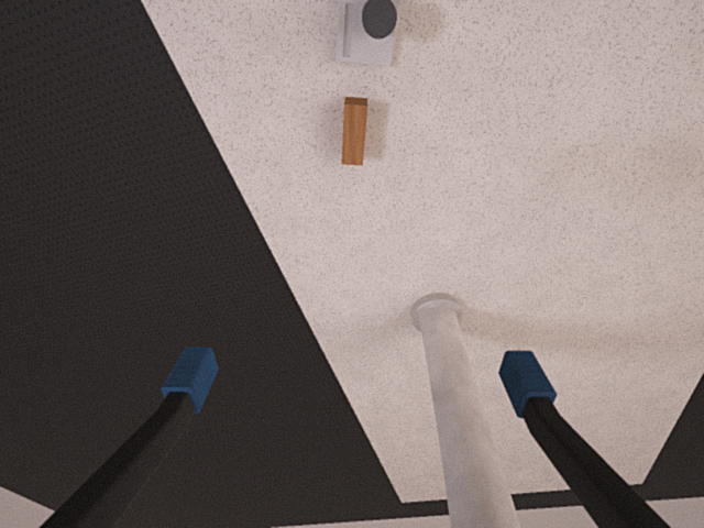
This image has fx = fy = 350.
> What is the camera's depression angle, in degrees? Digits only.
52
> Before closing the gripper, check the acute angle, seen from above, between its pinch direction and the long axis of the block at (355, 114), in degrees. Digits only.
86
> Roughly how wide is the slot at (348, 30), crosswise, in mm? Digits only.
8
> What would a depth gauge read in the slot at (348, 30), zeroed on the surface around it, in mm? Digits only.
4
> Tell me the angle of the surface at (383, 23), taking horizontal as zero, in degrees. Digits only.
0
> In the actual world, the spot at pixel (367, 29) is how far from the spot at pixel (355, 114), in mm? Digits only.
91
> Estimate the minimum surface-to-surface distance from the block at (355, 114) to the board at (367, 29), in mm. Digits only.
36
